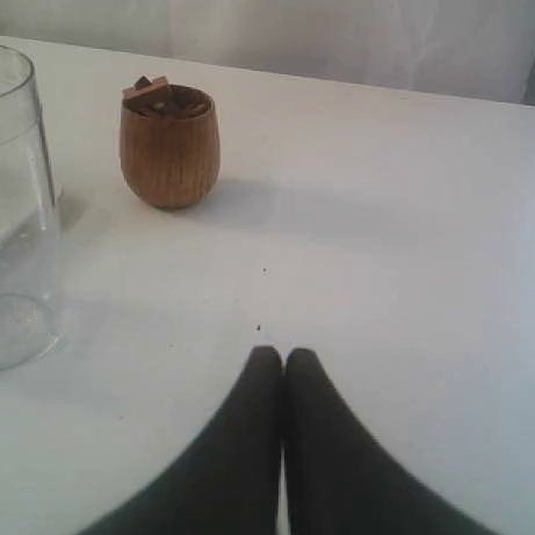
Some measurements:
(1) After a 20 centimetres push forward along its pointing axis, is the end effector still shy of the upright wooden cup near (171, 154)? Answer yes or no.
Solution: Yes.
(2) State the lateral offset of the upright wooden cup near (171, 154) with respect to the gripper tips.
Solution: 7.3 centimetres to the left.
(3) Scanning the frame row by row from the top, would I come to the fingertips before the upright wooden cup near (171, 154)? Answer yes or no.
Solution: No.
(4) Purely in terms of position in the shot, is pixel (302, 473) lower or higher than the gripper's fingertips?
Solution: Lower.
